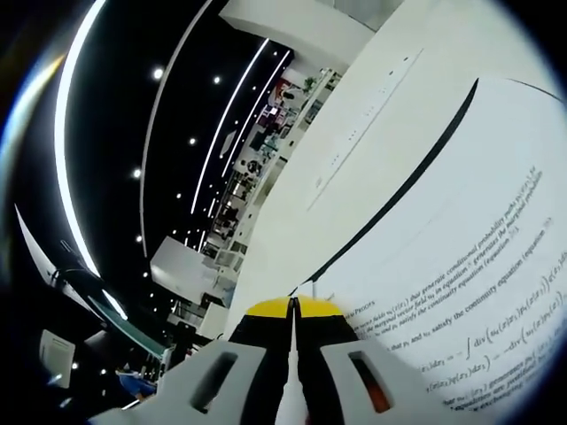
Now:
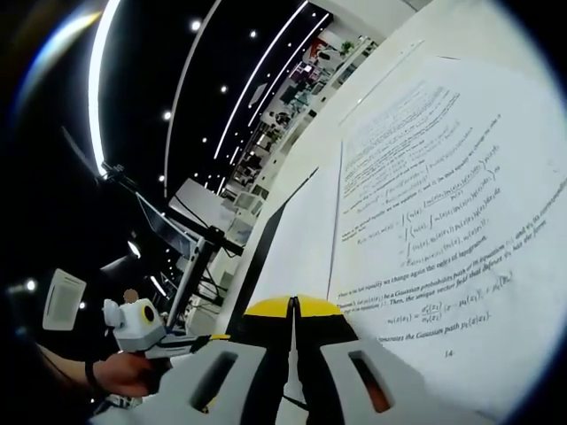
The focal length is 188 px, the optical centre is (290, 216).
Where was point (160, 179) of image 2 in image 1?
[138, 239]
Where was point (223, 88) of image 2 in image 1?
[192, 140]
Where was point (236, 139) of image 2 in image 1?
[211, 191]
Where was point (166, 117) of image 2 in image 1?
[136, 175]
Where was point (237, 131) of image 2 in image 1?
[212, 183]
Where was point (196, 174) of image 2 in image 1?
[174, 231]
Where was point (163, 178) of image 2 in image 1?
[141, 238]
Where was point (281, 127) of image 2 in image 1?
[254, 175]
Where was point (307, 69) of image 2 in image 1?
[273, 112]
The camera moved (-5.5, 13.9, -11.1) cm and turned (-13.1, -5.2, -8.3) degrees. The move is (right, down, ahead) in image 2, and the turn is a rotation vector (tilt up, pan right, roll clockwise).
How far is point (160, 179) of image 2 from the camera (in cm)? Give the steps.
In image 1: (138, 239)
Lens distortion: too large to triangulate
Estimated depth ≈ 350.1 cm
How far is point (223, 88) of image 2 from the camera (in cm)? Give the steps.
In image 1: (192, 140)
Lens distortion: too large to triangulate
Estimated depth ≈ 358.0 cm
